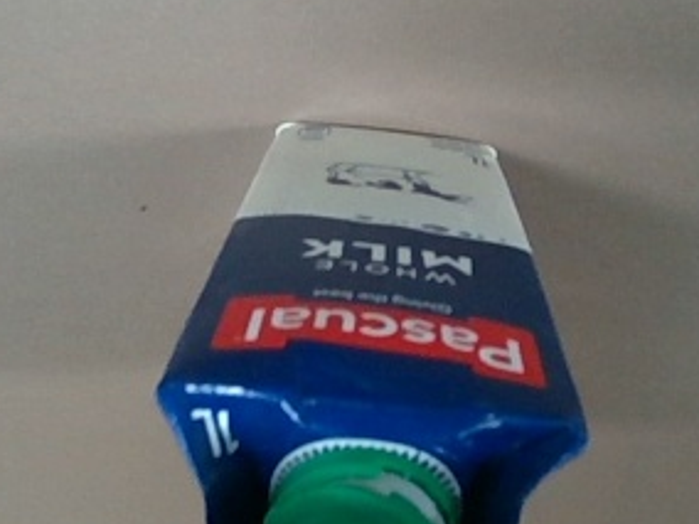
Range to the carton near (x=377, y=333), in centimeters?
16.7 cm
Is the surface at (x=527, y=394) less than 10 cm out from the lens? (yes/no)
No
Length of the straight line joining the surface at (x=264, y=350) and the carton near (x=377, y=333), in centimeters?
2.0 cm
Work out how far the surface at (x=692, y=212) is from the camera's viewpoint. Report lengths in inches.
13.1 in
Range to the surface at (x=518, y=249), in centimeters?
22.1 cm
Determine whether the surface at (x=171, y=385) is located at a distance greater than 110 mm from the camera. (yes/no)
Yes
